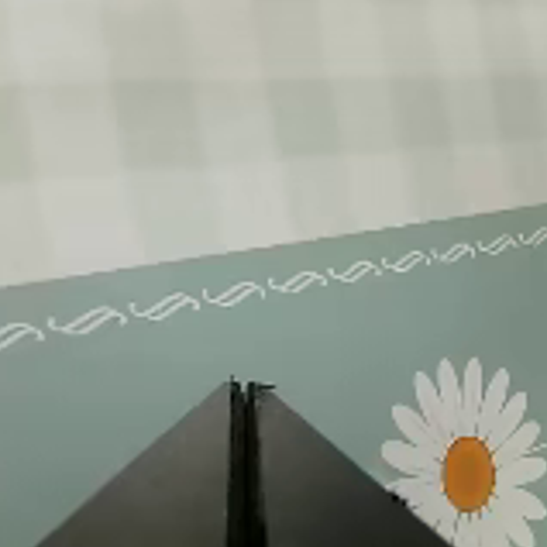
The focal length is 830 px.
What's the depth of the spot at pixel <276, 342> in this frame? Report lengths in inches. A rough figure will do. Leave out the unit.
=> 15
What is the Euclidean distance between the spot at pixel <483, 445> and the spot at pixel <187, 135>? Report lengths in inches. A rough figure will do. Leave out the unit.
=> 9
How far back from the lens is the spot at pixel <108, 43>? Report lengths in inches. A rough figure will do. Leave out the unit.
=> 14
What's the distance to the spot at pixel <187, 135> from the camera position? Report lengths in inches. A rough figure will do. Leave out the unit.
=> 14
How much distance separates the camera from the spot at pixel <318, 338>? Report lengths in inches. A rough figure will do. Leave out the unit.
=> 15
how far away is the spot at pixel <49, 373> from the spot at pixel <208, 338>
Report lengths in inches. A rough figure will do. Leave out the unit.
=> 3
